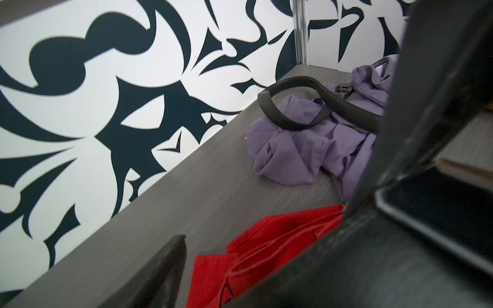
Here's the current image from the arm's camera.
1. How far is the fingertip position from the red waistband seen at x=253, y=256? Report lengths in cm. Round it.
The distance from the fingertips to the red waistband seen at x=253, y=256 is 2cm.
